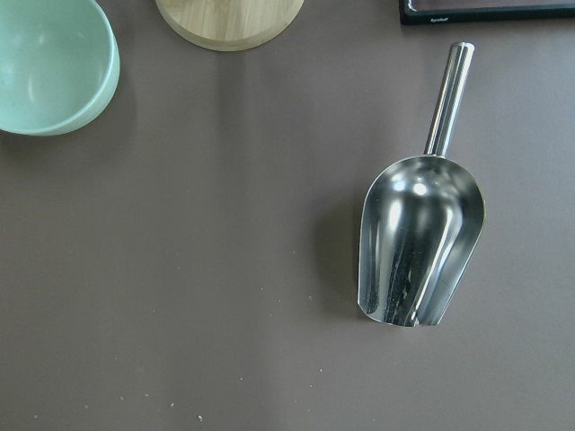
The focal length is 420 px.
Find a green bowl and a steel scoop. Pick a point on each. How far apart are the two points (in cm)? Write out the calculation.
Green bowl: at (44, 62), depth ≈ 38.8 cm
Steel scoop: at (417, 242), depth ≈ 35.3 cm
Gap across the image ≈ 37.7 cm
Depth gap = 38.8 - 35.3 = 3.5 cm
Straight-line distance = √(gap across the image² + depth gap²) = √(37.7² + 3.5²) = 37.9 cm
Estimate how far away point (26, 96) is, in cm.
38.3
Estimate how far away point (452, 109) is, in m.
0.336
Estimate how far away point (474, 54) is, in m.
0.388
